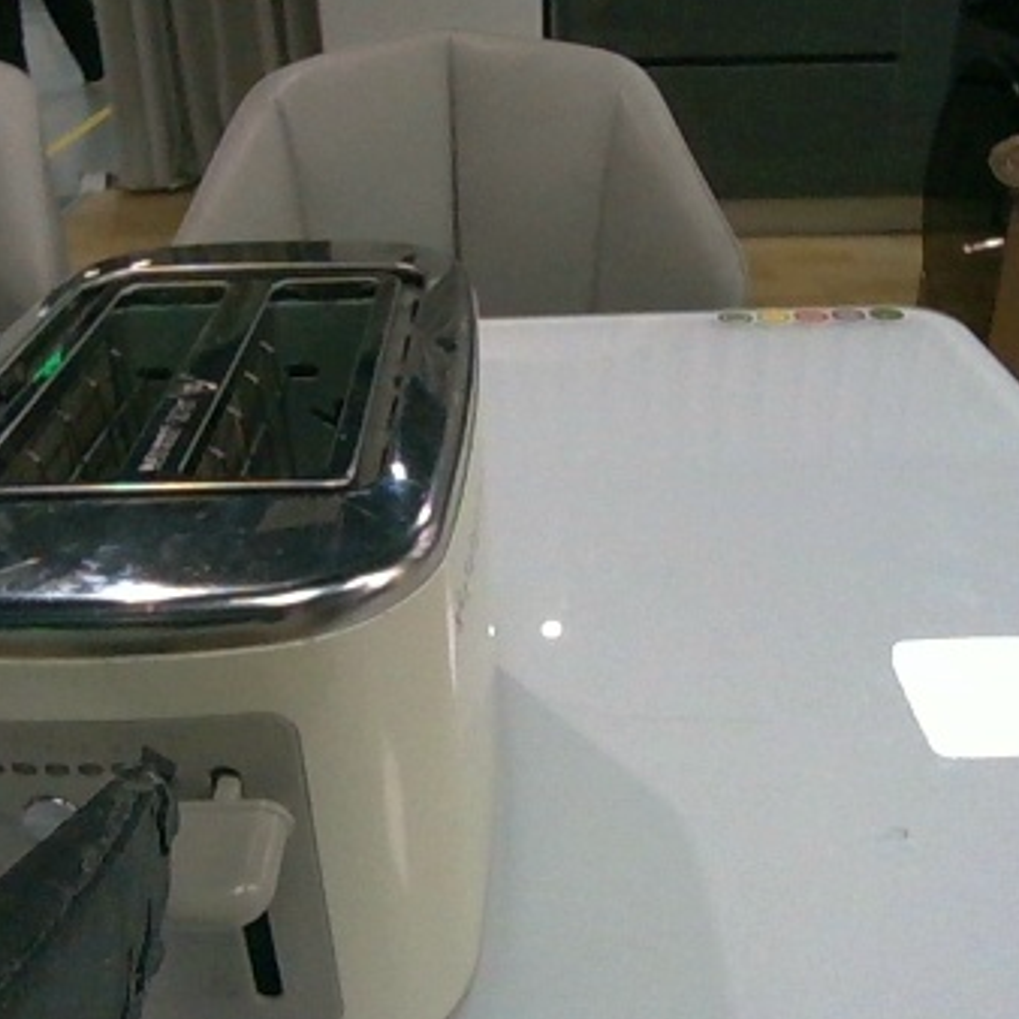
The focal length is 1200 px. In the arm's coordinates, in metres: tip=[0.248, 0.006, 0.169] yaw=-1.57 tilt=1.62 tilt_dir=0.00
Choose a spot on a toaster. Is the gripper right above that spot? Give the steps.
Toaster: at (173, 643)
Where the gripper would land: below the picture
Offset right in the picture ~ -0.083 m
Offset up in the picture ~ 0.130 m
Picture right, in the arm's axes = (cos(yaw), sin(yaw)) = (cos(-1.57), sin(-1.57)) = (0.001, -1.000)
Picture up, in the arm's axes = (-sin(yaw), cos(yaw)) = (1.000, 0.001)
Move = offset right * picture right + offset up * picture up = -0.083 * (0.001, -1.000) + 0.130 * (1.000, 0.001) = (0.130, 0.083) m
Target = tip + move = (0.248, 0.006) + (0.130, 0.083) = (0.378, 0.089) m
Distance to move = sqrt(0.130**2 + 0.083**2) = 0.154 m
Lined up (within 0.02 m)? 0.154 >= 0.02, so no
